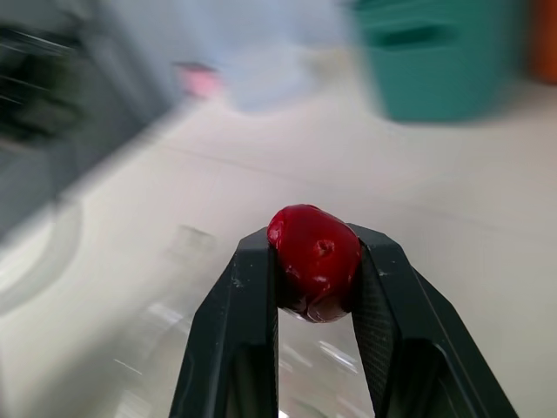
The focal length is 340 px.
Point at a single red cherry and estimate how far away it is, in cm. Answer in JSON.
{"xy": [315, 260], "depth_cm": 7.3}
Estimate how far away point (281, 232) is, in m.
0.078
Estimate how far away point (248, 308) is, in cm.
6.0
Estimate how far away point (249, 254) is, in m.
0.072
